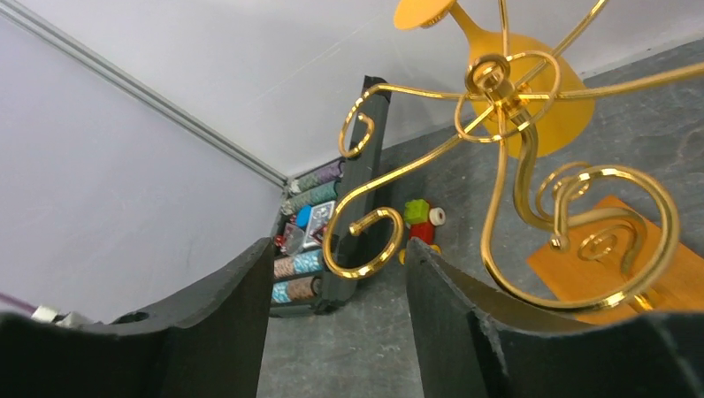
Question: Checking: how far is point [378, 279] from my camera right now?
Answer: 0.646 metres.

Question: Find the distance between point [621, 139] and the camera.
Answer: I'd say 0.476 metres.

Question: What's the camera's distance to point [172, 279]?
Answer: The camera is 0.885 metres from point [172, 279].

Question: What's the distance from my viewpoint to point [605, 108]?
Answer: 0.511 metres from the camera.

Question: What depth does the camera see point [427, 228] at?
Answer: Maybe 0.594 metres.

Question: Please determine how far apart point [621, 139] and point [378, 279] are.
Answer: Estimated: 0.394 metres.

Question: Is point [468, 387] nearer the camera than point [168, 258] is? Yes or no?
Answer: yes

